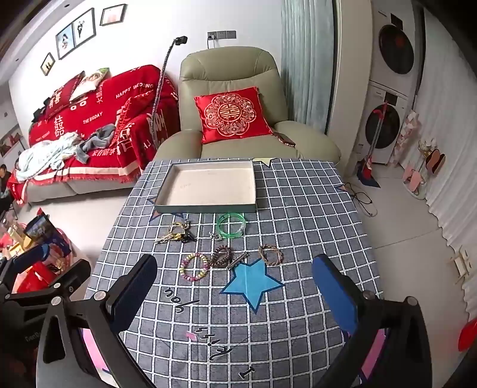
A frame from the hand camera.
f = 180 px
Question: Let me know whether the tray near x=209, y=206 exceeds 60 cm in width. (yes/no)
Answer: No.

Question: Straight-line distance, the tray near x=209, y=206 to the checked table near x=298, y=209? Roughly is fine. Reply in plain English.
Answer: approx 25 cm

Question: depth from camera for the checked table near x=298, y=209
Roughly is fine. Reply in plain English.
Answer: Roughly 50 cm.

